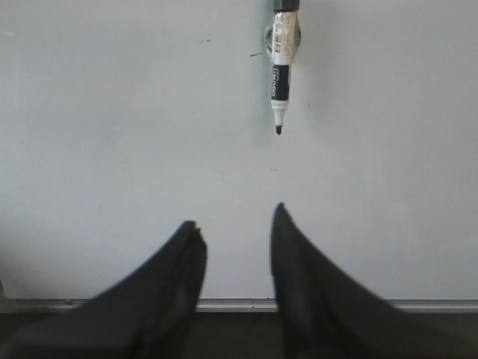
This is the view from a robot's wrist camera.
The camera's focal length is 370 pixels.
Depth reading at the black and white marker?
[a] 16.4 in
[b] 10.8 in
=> [b]
